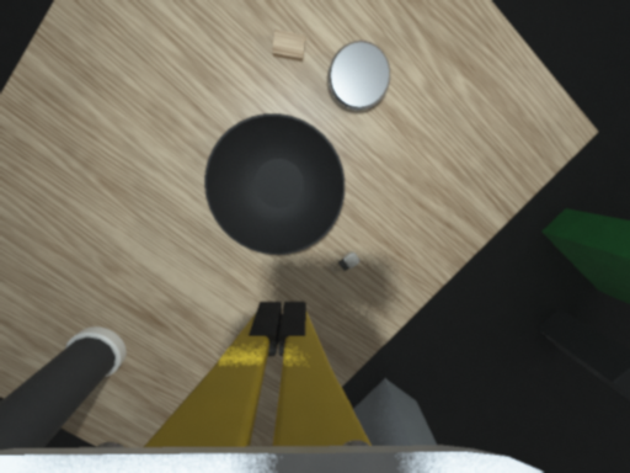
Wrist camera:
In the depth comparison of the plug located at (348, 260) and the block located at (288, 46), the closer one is the block.
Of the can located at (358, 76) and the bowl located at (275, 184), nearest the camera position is the can.
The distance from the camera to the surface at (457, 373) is 1.513 m.
